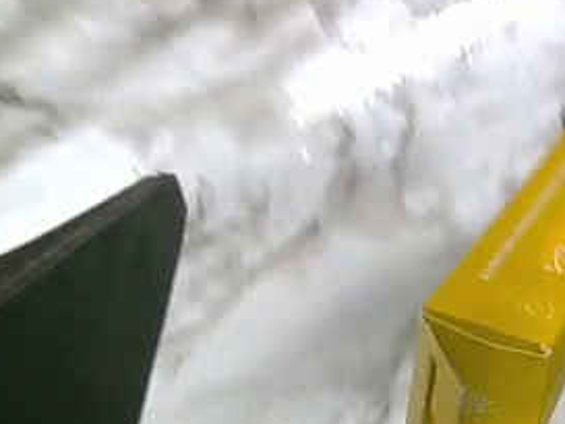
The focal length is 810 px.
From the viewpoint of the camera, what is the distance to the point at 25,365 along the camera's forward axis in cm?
10.5

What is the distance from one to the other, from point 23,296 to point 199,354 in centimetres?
31.1

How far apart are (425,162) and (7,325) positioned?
34.9 centimetres

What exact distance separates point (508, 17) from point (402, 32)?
64mm

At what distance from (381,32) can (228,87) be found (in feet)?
0.29

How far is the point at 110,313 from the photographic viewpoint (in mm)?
130

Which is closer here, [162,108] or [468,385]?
[468,385]

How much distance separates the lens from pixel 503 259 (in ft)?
0.72

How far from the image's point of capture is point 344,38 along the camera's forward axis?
43.1 cm

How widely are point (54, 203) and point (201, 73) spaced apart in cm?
9.4

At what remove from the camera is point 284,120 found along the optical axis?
1.395ft

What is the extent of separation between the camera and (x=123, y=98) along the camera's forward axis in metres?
0.42

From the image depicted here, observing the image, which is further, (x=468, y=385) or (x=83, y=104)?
(x=83, y=104)

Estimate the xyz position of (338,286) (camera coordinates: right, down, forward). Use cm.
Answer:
(3.0, 3.8, 42.3)

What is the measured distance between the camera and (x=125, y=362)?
0.14m

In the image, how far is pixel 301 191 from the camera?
1.391ft

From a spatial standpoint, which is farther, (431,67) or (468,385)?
(431,67)

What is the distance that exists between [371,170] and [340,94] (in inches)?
1.73

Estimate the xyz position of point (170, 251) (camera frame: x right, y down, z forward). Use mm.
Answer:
(-20, 7, 160)

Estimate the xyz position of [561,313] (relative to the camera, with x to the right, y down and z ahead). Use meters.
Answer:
(0.069, 0.025, 0.196)

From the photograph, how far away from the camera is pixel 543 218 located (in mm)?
240
